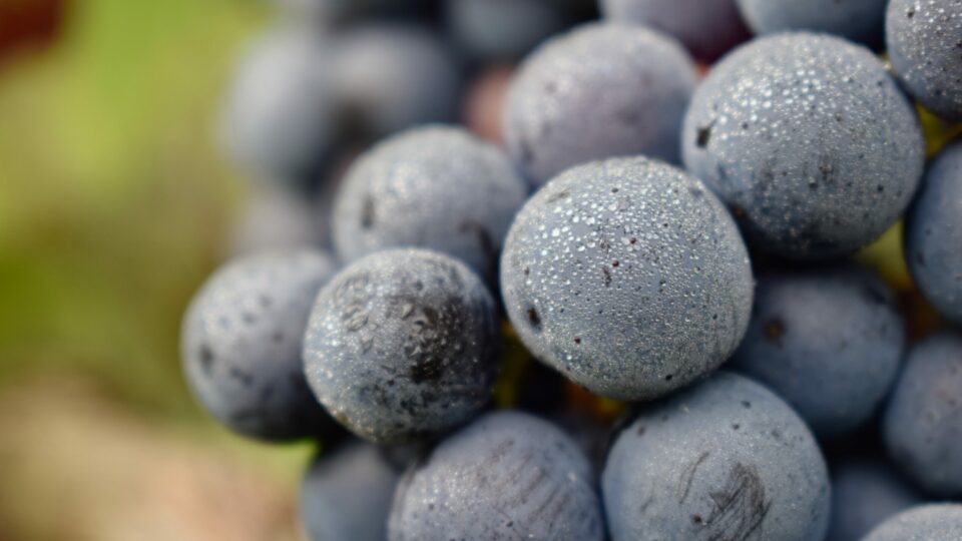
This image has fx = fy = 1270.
### Estimate the camera's range to the dark blue grape located at (627,278).
A) 103 mm
B) 71 mm
C) 49 mm
D) 148 mm
B) 71 mm

### With the gripper opened to 29 mm, will the dark blue grape located at (627,278) fit between the fingers?
A) Yes
B) No
A) Yes

